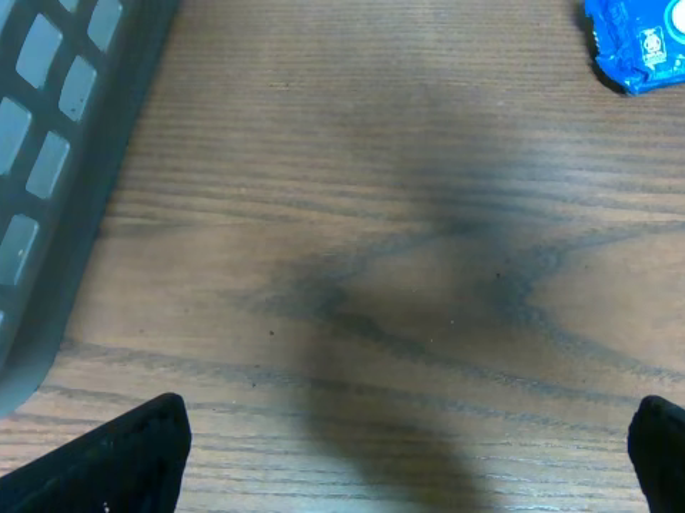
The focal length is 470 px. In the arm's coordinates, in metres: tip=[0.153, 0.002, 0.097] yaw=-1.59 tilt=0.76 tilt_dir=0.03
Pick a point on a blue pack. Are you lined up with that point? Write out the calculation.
Blue pack: at (674, 42)
Spot straight below the gripper: (415, 411)
Offset right in the image ≈ 0.124 m
Offset up in the image ≈ 0.167 m
Image right, in the arm's axes = (cos(yaw), sin(yaw)) = (cos(-1.59), sin(-1.59)) = (-0.019, -1.000)
Image up, in the arm's axes = (-sin(yaw), cos(yaw)) = (1.000, -0.019)
Move = offset right · image right + offset up · image up = 0.124 · (-0.019, -1.000) + 0.167 · (1.000, -0.019) = (0.165, -0.127) m
New position = tip + move = (0.153, 0.002) + (0.165, -0.127) = (0.318, -0.125) m
Length of the move = √(0.165² + (-0.127)²) = 0.208 m
Lined up (within 0.02 m)? 0.208 ≥ 0.02, so no
